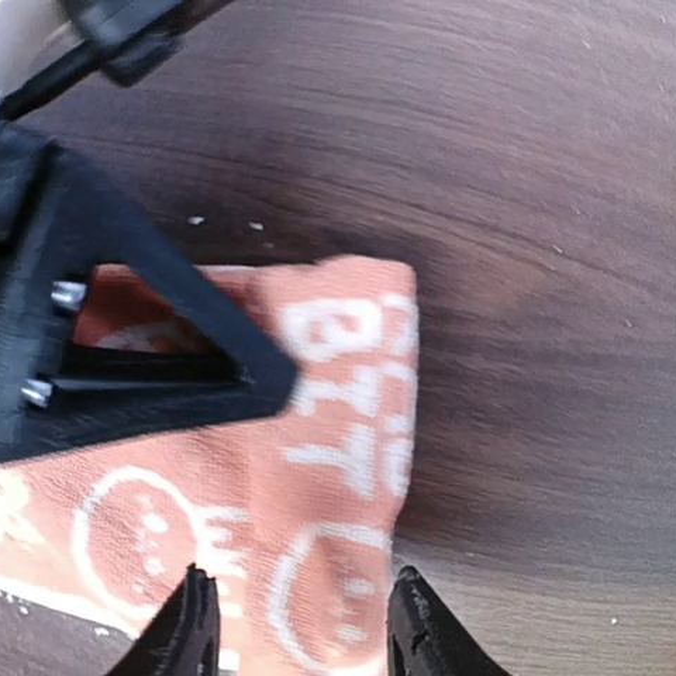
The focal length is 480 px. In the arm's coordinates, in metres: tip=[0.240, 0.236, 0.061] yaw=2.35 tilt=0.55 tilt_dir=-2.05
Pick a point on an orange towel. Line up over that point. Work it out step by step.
Orange towel: pixel (282, 506)
Going straight down, the gripper lands at: (318, 556)
Gap right in the picture ≈ -0.011 m
Gap up in the picture ≈ 0.012 m
Picture right, in the arm's axes = (cos(yaw), sin(yaw)) = (cos(2.35), sin(2.35)) = (-0.703, 0.711)
Picture up, in the arm's axes = (-sin(yaw), cos(yaw)) = (-0.711, -0.703)
Move = gap right × picture right + gap up × picture up = -0.011 × (-0.703, 0.711) + 0.012 × (-0.711, -0.703) = (-0.001, -0.016) m
New position = tip + move = (0.240, 0.236) + (-0.001, -0.016) = (0.239, 0.220) m
Distance to move = √((-0.001)² + (-0.016)²) = 0.016 m
Lined up to begin with (within 0.02 m)? 0.016 < 0.02, so yes
